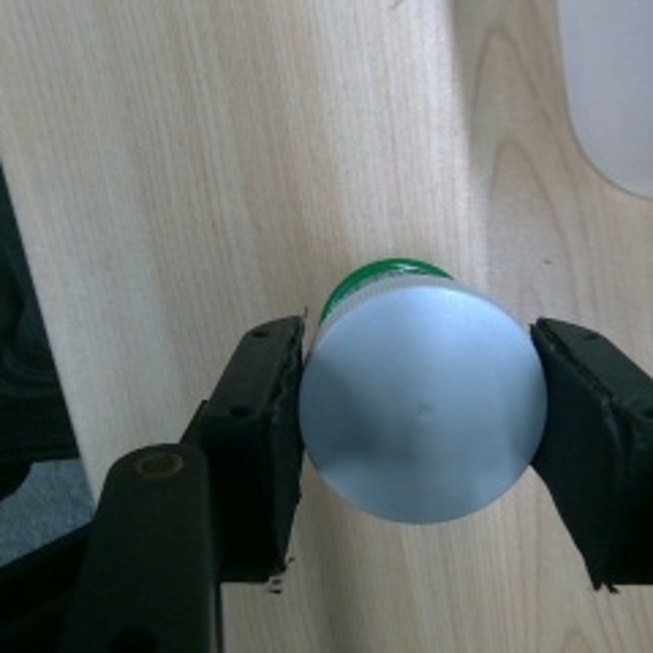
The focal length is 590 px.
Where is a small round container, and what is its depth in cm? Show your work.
Pixel: (420, 390)
Edges: (384, 518), (462, 285)
Apparent span = √((462 - 384)² + (518 - 285)²) = 246 px
Physical span ≈ 3.8 cm
Distance = focal length · physical span / apparent span = 590 · 3.8 / 246 = 9.1 cm
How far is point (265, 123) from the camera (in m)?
0.156
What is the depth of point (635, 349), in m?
0.166
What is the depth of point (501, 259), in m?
0.162
